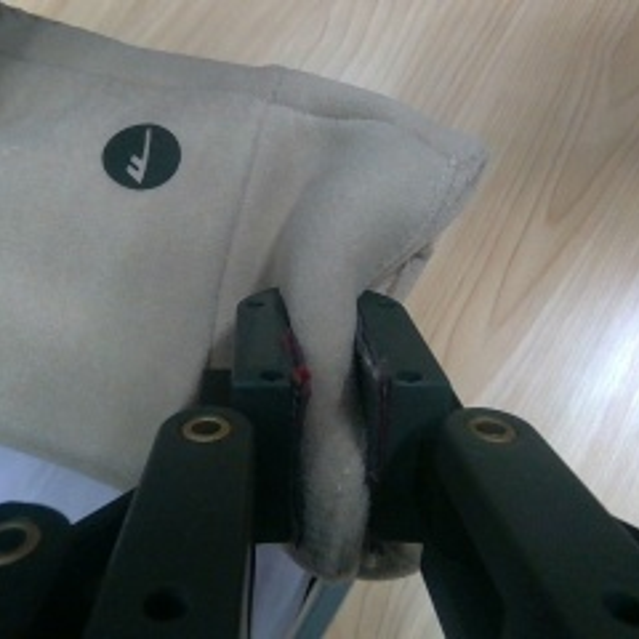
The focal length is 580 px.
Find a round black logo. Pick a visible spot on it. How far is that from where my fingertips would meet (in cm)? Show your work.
Where the fingertips would meet: pixel (310, 358), depth: about 11.4 cm
Round black logo: pixel (142, 158), depth: about 16.6 cm
Forward = object depth - fingertip depth = 16.6 - 11.4 = 5.2 cm
Right of the fingertips: about -4.4 cm
Down from the fingertips: about -5.4 cm
Distance = sqrt(forward^2 + right^2 + down^2) = sqrt(5.2^2 + (-4.4)^2 + (-5.4)^2) = 8.7 cm
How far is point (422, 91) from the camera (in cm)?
25.0
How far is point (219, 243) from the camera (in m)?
0.15
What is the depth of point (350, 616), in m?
0.20
